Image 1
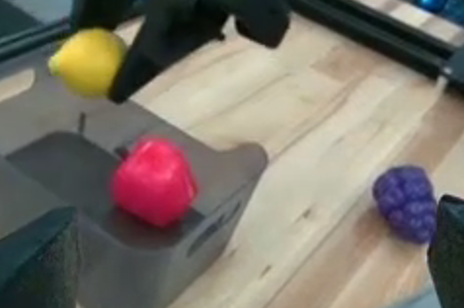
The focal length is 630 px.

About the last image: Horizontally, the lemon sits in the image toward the left.
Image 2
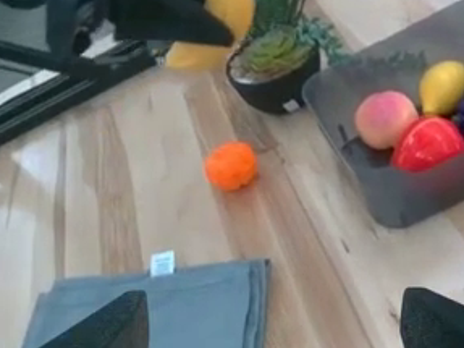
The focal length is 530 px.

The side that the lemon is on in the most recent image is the right.
